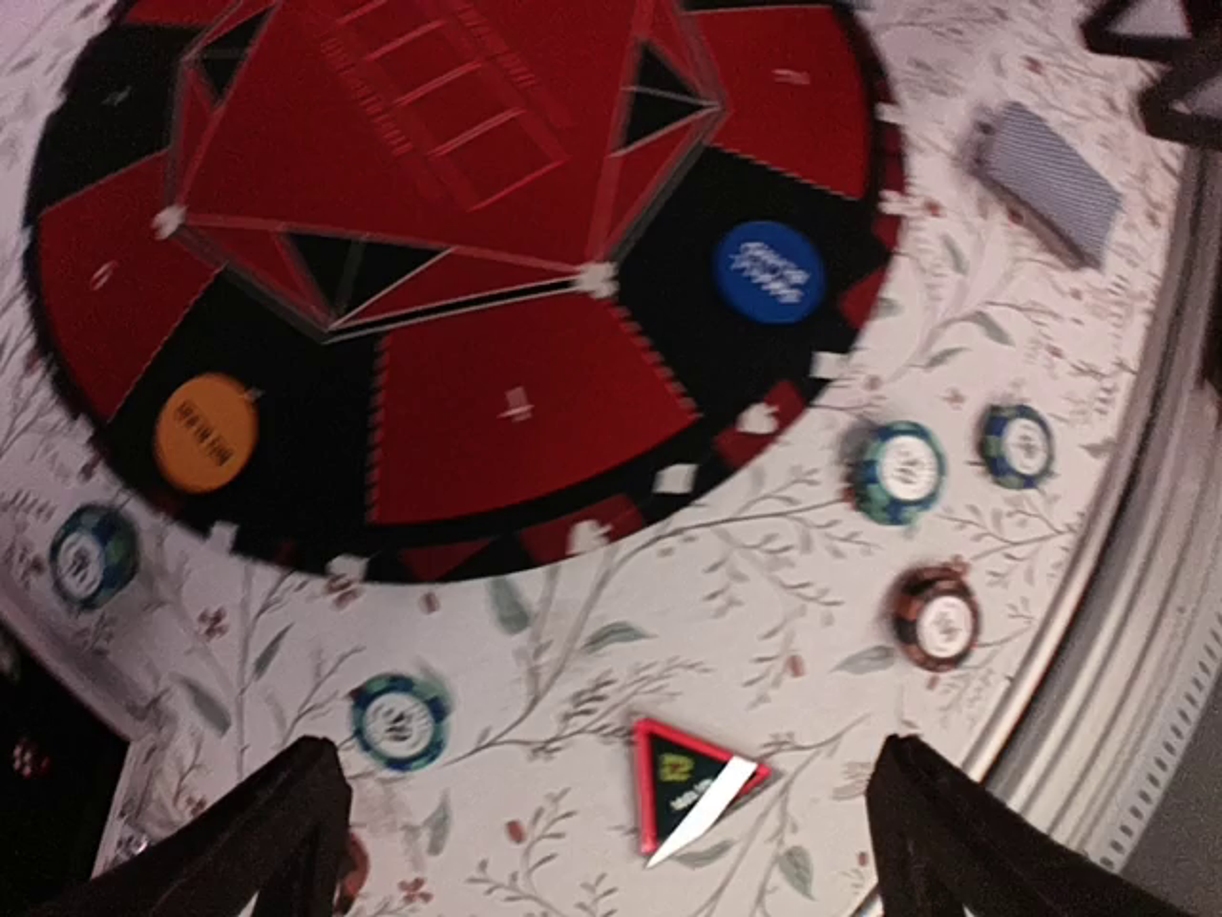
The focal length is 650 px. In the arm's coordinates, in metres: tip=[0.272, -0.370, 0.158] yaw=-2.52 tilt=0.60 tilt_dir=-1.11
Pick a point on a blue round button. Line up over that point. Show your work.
Blue round button: at (770, 268)
Where the gripper would land: (565, 643)
Gap right in the picture ≈ 0.086 m
Gap up in the picture ≈ 0.154 m
Picture right, in the arm's axes = (cos(yaw), sin(yaw)) = (cos(-2.52), sin(-2.52)) = (-0.813, -0.582)
Picture up, in the arm's axes = (-sin(yaw), cos(yaw)) = (0.582, -0.813)
Move = gap right × picture right + gap up × picture up = 0.086 × (-0.813, -0.582) + 0.154 × (0.582, -0.813) = (0.020, -0.175) m
Target = tip + move = (0.272, -0.370) + (0.020, -0.175) = (0.292, -0.545) m
Distance to move = √(0.020² + (-0.175)²) = 0.176 m
Lined up before moving (within 0.02 m)? 0.176 ≥ 0.02, so no
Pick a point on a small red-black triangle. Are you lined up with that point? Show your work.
Small red-black triangle: at (680, 765)
Where the gripper would land: (565, 643)
Gap right in the picture ≈ 0.045 m
Gap up in the picture ≈ -0.051 m
Picture right, in the arm's axes = (cos(yaw), sin(yaw)) = (cos(-2.52), sin(-2.52)) = (-0.813, -0.582)
Picture up, in the arm's axes = (-sin(yaw), cos(yaw)) = (0.582, -0.813)
Move = gap right × picture right + gap up × picture up = 0.045 × (-0.813, -0.582) + (-0.051) × (0.582, -0.813) = (-0.066, 0.015) m
Target = tip + move = (0.272, -0.370) + (-0.066, 0.015) = (0.206, -0.355) m
Distance to move = √((-0.066)² + 0.015²) = 0.068 m
Lined up (within 0.02 m)? 0.068 ≥ 0.02, so no
